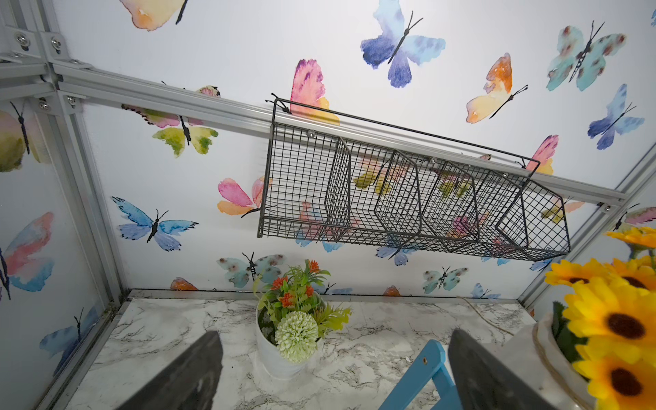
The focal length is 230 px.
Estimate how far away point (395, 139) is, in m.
0.42
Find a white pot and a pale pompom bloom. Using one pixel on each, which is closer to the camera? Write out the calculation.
White pot: at (281, 369), depth ≈ 39.4 cm
Pale pompom bloom: at (297, 332), depth ≈ 33.4 cm
Depths: 33.4 < 39.4
Closer: pale pompom bloom
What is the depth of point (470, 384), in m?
0.08
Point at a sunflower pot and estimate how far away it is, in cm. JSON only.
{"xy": [529, 355], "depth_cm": 18.5}
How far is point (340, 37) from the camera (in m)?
0.35
